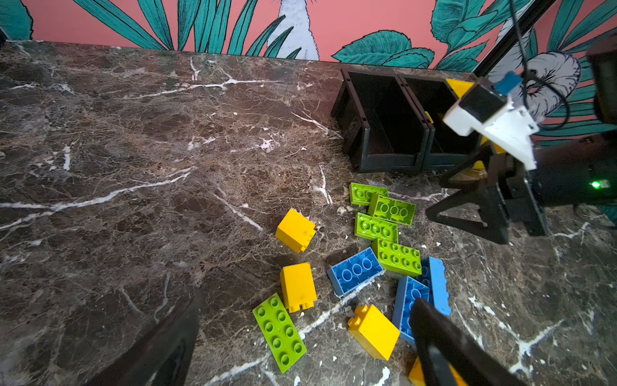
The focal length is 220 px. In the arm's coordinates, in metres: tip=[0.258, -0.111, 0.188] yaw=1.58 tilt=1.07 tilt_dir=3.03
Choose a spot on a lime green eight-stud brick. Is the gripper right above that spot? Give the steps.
Lime green eight-stud brick: pixel (279, 330)
Going straight down, the gripper lands at: (265, 330)
Error right in the picture ≈ 0.014 m
Error up in the picture ≈ -0.001 m
Picture right, in the arm's axes = (cos(yaw), sin(yaw)) = (cos(1.58), sin(1.58)) = (-0.009, 1.000)
Picture up, in the arm's axes = (-sin(yaw), cos(yaw)) = (-1.000, -0.009)
Move = error right × picture right + error up × picture up = 0.014 × (-0.009, 1.000) + (-0.001) × (-1.000, -0.009) = (0.001, 0.014) m
Goal = tip + move = (0.258, -0.111) + (0.001, 0.014) = (0.259, -0.097) m
Distance to move = √(0.001² + 0.014²) = 0.014 m
Lined up (within 0.02 m)? 0.014 < 0.02, so yes
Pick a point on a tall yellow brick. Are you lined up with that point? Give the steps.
Tall yellow brick: pixel (298, 284)
Going straight down, the gripper lands at: (265, 330)
Error right in the picture ≈ 0.030 m
Error up in the picture ≈ 0.040 m
Picture right, in the arm's axes = (cos(yaw), sin(yaw)) = (cos(1.58), sin(1.58)) = (-0.009, 1.000)
Picture up, in the arm's axes = (-sin(yaw), cos(yaw)) = (-1.000, -0.009)
Move = error right × picture right + error up × picture up = 0.030 × (-0.009, 1.000) + 0.040 × (-1.000, -0.009) = (-0.040, 0.030) m
Goal = tip + move = (0.258, -0.111) + (-0.040, 0.030) = (0.218, -0.081) m
Distance to move = √((-0.040)² + 0.030²) = 0.050 m
Lined up (within 0.02 m)? 0.050 ≥ 0.02, so no
